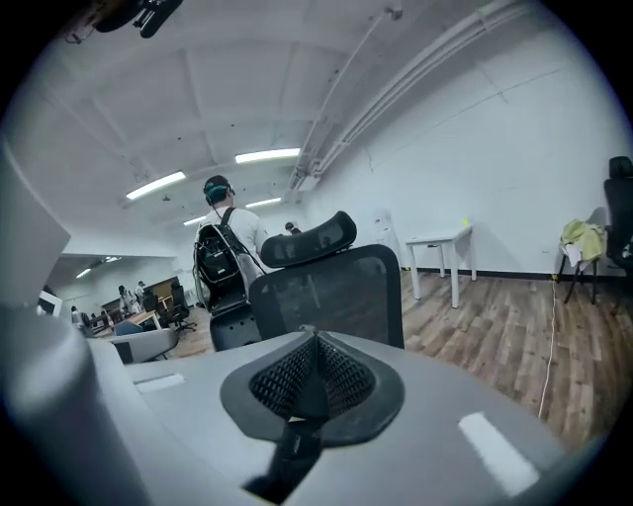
Which is farther away in this picture, the point at (413, 180) or the point at (185, 170)? The point at (185, 170)
the camera and the point at (247, 159) more than 4 m apart? Answer yes or no. No
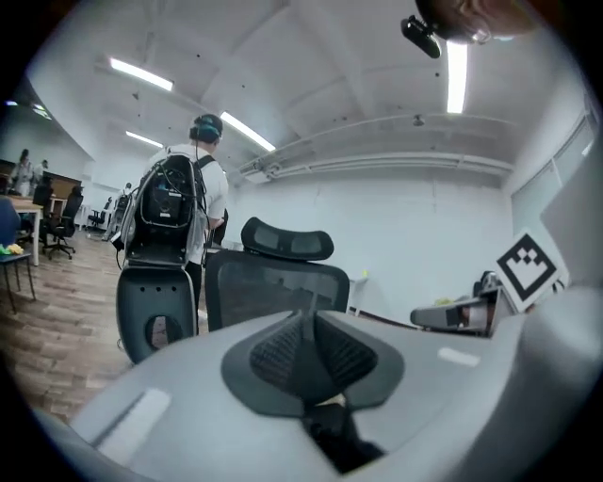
Which is farther away in this picture, the point at (268, 209) or the point at (283, 278)? The point at (268, 209)
the camera and the point at (346, 250) more than 6.6 m apart? Answer yes or no. No
